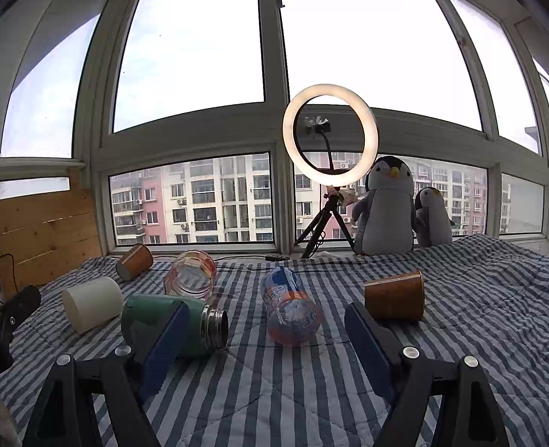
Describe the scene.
Several cups and other containers lie on their sides on a striped cloth in front of large windows. Behind them are a lit ring light on a tripod and two penguin-shaped toys. Apartment buildings can be seen outside.
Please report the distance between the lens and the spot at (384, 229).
Around 587 mm
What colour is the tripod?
Black
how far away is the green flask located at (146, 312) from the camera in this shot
Around 216 mm
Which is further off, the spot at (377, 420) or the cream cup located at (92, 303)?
The cream cup located at (92, 303)
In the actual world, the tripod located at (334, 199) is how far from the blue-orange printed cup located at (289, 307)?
Around 396 mm
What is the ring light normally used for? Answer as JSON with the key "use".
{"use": "giving even light for photos or video"}
